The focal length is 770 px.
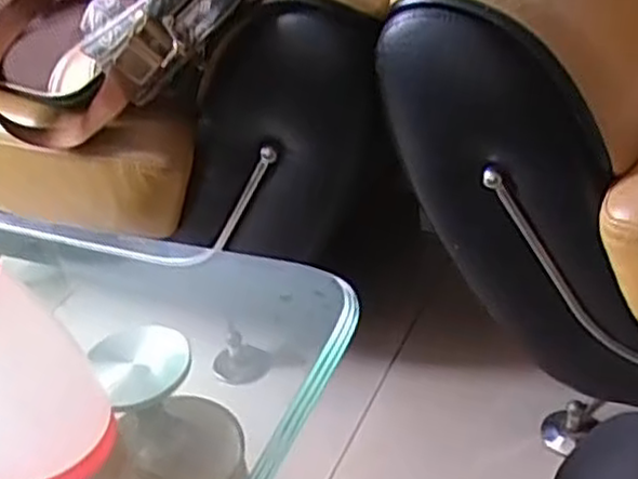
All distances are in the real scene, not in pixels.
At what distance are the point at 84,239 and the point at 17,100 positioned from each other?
21.7 centimetres

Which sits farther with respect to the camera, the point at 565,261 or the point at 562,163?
the point at 565,261

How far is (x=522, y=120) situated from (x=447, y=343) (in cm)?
45.3

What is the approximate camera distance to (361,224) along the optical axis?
3.150ft

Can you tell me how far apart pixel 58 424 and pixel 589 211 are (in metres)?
0.557

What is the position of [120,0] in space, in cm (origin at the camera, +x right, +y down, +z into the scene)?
(-21.2, -25.5, 83.5)

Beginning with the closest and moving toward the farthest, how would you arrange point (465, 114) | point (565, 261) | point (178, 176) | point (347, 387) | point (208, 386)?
point (465, 114), point (565, 261), point (178, 176), point (347, 387), point (208, 386)

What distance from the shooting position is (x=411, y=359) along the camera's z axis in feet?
3.679

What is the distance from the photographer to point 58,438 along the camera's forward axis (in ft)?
1.394

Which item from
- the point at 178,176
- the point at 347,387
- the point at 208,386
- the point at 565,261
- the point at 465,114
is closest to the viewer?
the point at 465,114

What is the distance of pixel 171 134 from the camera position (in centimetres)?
95.4

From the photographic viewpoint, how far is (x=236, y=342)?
46.98 inches

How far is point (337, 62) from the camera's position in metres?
0.775

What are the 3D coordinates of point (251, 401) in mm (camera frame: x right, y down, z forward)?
(-101, 244, 1164)

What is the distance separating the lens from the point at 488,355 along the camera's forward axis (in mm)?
1090

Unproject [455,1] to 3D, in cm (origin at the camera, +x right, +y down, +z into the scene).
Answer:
(12.4, -21.5, 69.6)

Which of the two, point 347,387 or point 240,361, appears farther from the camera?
point 240,361

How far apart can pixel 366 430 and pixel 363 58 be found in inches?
19.62

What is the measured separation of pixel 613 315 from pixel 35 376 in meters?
0.627

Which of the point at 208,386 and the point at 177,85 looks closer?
the point at 177,85

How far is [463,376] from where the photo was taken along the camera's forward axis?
3.612 ft

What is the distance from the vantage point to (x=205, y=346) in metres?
1.207

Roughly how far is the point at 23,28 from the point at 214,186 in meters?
0.334
